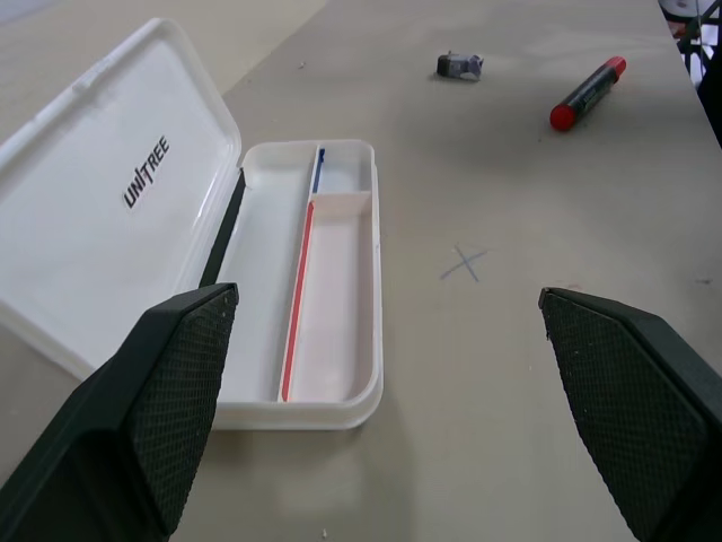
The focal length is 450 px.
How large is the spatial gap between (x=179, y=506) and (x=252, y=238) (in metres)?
0.188

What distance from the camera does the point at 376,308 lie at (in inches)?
7.97

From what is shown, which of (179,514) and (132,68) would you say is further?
(132,68)

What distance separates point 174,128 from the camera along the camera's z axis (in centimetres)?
23.3

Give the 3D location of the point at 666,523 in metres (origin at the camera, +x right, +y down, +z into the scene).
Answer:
(0.045, 0.036, 0.064)

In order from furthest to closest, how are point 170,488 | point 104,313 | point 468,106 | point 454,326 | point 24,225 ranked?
1. point 468,106
2. point 454,326
3. point 104,313
4. point 24,225
5. point 170,488

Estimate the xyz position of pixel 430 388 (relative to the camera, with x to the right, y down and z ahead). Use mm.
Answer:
(29, 47, 180)

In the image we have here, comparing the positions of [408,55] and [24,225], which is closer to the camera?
[24,225]

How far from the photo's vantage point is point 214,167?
0.869 feet

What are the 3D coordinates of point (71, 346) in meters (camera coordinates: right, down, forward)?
(-0.094, 0.024, 0.145)

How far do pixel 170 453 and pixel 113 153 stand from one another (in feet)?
0.528

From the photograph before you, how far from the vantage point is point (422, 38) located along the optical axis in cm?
45.5

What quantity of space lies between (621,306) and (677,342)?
0.54 inches

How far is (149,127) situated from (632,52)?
0.444 metres

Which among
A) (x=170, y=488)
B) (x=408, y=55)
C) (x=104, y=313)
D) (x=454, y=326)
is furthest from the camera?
(x=408, y=55)

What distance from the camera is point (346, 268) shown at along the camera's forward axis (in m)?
0.230

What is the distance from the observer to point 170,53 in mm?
239

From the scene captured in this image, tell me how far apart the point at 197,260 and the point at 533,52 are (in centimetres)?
38.6

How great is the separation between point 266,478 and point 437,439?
63mm

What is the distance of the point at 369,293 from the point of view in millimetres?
213

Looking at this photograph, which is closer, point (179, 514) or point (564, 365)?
point (179, 514)

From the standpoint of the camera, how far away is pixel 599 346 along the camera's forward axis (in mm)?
81

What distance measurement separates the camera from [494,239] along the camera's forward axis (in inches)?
9.62
